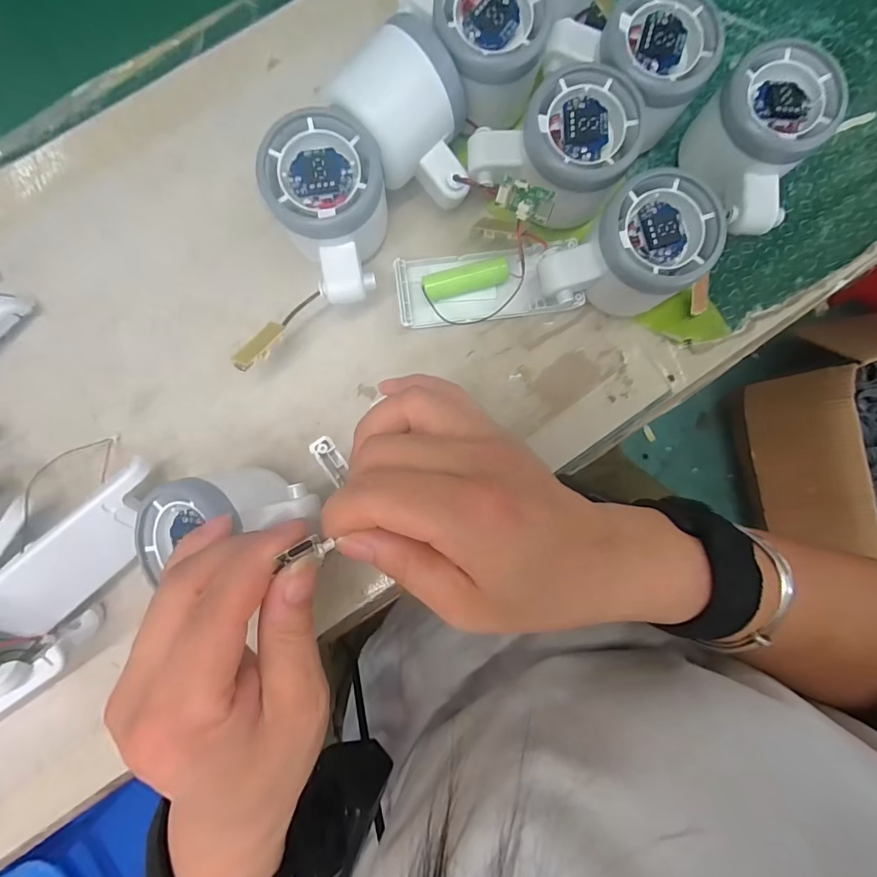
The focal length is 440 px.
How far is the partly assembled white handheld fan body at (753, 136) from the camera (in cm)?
24.1
